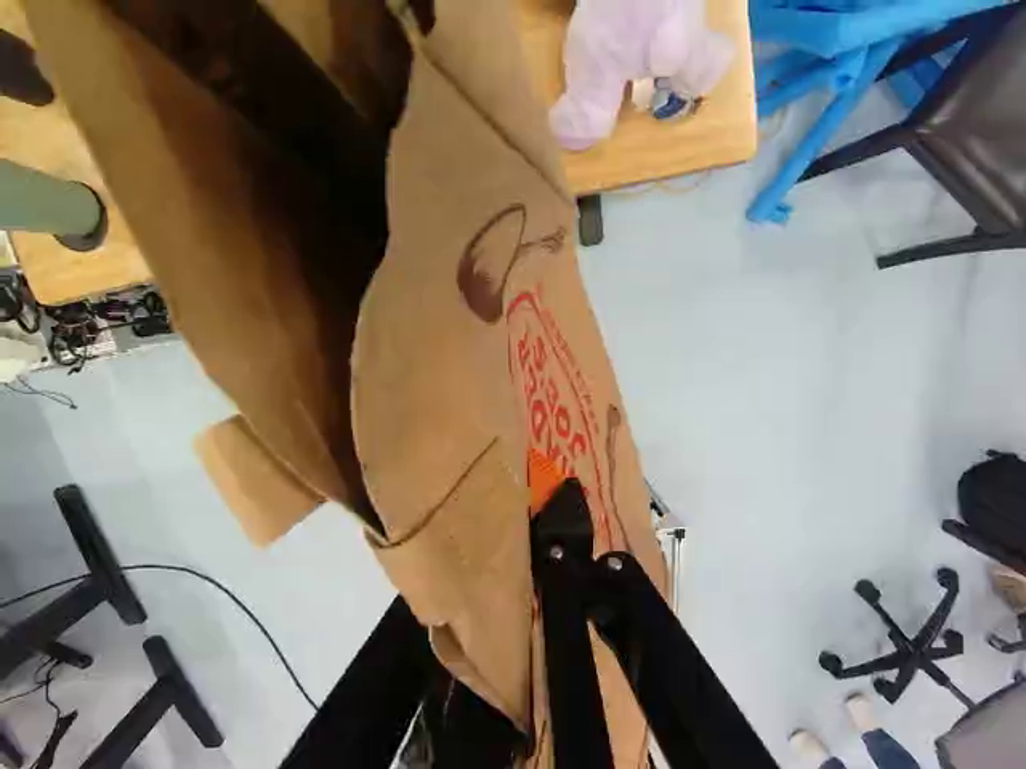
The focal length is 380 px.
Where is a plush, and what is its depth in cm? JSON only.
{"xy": [621, 40], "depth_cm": 39.5}
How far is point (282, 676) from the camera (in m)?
1.565
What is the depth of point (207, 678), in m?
1.554
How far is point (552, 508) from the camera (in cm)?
14.0
